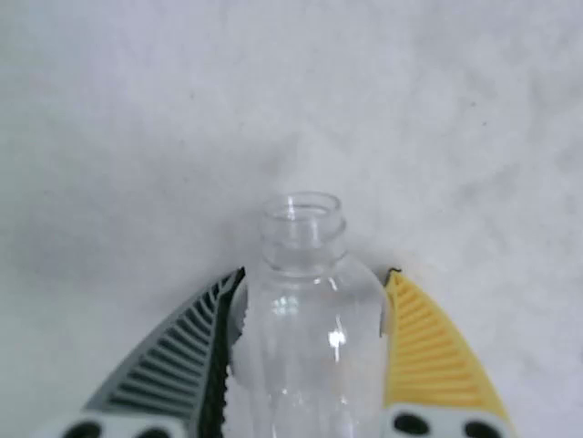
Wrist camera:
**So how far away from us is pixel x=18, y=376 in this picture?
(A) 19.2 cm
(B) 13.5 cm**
(B)

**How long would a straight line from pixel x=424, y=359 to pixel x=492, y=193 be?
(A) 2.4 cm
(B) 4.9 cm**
(B)

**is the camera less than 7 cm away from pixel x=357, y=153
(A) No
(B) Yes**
(A)

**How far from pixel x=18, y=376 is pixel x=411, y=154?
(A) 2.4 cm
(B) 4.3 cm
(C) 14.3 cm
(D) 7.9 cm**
(C)

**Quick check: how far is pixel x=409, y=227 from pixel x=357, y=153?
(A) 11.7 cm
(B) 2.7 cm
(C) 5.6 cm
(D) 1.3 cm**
(B)

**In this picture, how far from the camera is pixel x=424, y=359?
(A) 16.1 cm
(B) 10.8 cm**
(B)

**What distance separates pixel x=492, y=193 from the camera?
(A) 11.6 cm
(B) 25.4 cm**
(A)

